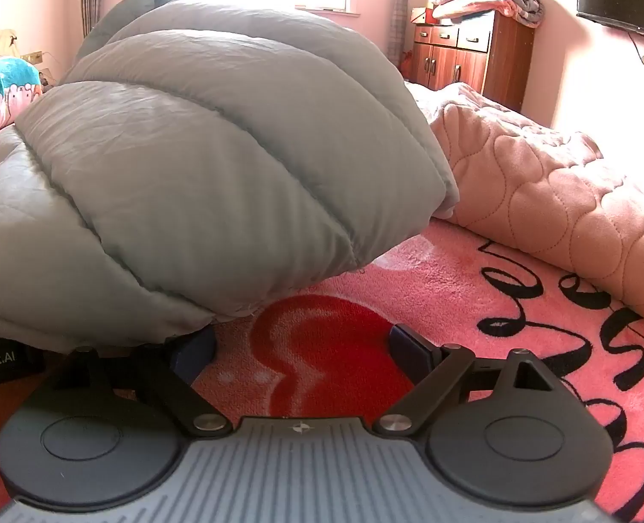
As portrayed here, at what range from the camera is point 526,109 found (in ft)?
3.812

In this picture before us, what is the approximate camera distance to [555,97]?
968 mm

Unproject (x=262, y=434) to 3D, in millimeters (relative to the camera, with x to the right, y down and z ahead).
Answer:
(-12, 34, 56)

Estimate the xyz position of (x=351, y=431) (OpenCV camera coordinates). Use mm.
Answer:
(6, 34, 58)

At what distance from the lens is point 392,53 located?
1852mm

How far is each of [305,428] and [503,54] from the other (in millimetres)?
1594

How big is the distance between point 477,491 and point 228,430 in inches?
1.93

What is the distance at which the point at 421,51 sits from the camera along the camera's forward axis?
1.550m

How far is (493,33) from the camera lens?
969 millimetres

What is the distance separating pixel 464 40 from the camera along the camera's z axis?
115.9cm

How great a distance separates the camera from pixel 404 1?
61.77 inches

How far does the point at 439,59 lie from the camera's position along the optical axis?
55.23 inches

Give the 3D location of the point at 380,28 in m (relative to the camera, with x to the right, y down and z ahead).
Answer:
(0.399, -1.603, 1.738)

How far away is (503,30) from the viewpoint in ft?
3.124
